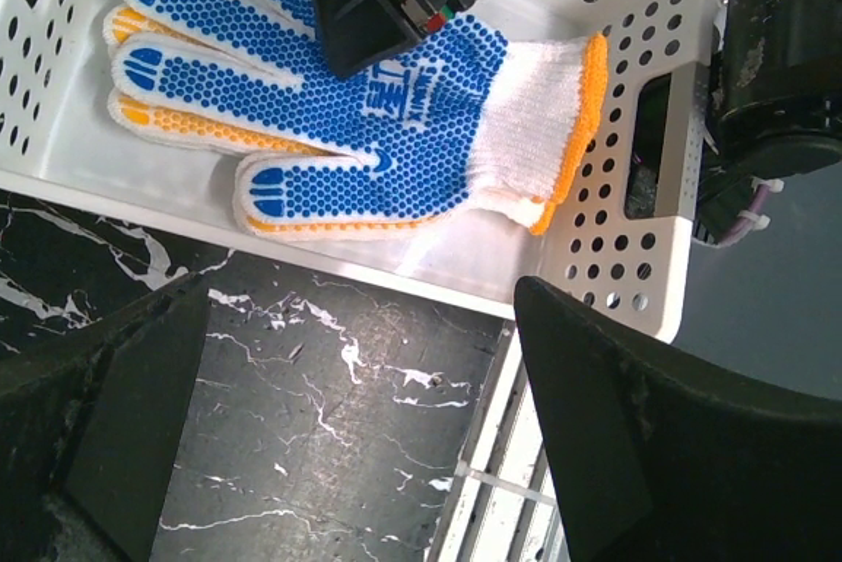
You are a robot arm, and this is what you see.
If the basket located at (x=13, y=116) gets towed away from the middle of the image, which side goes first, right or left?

Left

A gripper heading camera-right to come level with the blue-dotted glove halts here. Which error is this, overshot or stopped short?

Stopped short

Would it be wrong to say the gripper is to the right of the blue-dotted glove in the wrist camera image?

Yes

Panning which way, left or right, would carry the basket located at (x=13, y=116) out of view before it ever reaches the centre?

Right

